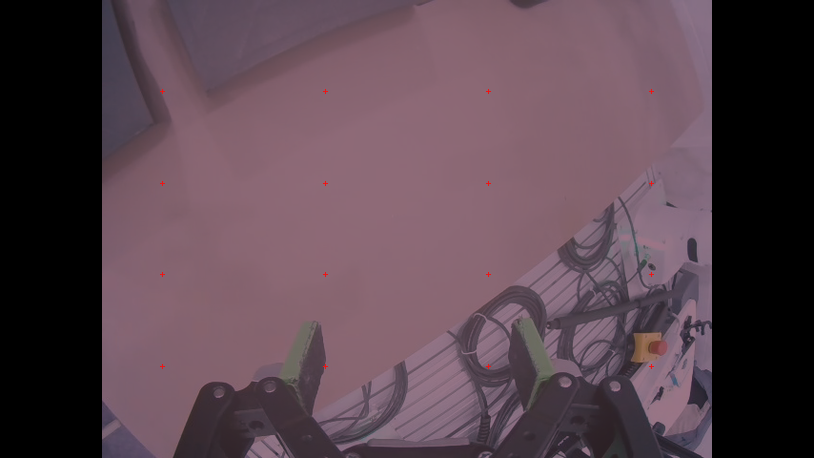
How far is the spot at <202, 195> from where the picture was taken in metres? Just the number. 0.263
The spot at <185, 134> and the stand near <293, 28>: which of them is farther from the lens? spot at <185, 134>
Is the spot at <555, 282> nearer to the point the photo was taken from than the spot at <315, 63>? No
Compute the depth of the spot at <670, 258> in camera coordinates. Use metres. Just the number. 0.587
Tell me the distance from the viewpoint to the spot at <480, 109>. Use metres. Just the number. 0.344
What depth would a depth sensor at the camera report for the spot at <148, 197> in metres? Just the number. 0.244
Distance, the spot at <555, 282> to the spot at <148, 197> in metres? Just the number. 0.635
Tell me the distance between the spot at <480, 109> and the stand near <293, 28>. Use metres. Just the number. 0.209
